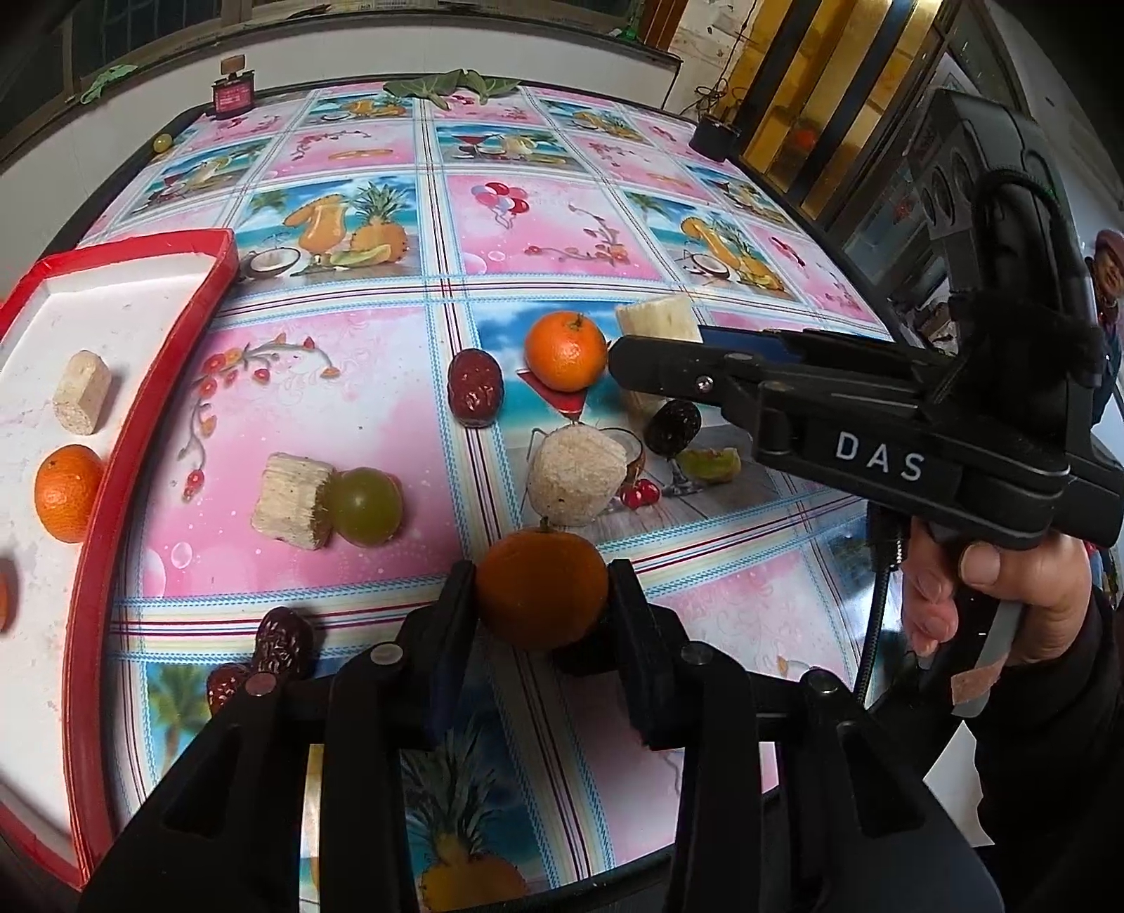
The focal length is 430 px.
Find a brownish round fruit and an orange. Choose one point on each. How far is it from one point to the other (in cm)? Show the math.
Brownish round fruit: at (540, 581), depth ≈ 10.3 cm
Orange: at (563, 347), depth ≈ 16.6 cm
Gap in the image plane ≈ 7.5 cm
Depth gap = 16.6 − 10.3 = 6.3 cm
Total distance = √(gap in the image plane² + depth gap²) = √(7.5² + 6.3²) = 9.8 cm
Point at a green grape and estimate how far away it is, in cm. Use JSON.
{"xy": [364, 498], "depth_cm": 11.8}
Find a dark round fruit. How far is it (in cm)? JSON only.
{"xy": [676, 423], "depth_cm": 17.0}
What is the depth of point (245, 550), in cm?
12.0
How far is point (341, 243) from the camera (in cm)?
20.5
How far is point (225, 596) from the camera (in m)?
0.110
